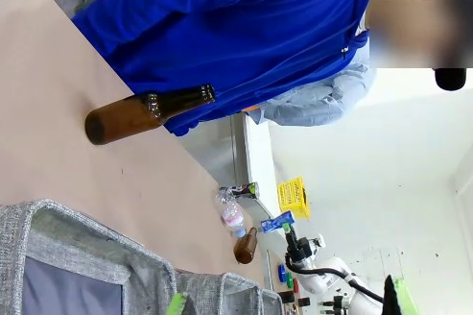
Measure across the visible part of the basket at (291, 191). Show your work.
Real size ~ 27.0 cm
Edge pixels: (288, 181), (297, 217)
Size in the image = sqrt((297 - 288)**2 + (217 - 181)**2) = 37 px
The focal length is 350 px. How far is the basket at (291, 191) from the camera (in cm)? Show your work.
Distance from the camera = focal length * real size / size in the image = 350 * 27.0 / 37 = 255.4 cm
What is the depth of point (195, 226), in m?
0.777
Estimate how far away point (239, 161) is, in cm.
151.6
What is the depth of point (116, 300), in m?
0.435
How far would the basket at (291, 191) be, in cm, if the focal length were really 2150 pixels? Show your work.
Distance from the camera = focal length * real size / size in the image = 2150 * 27.0 / 37 = 1568.9 cm
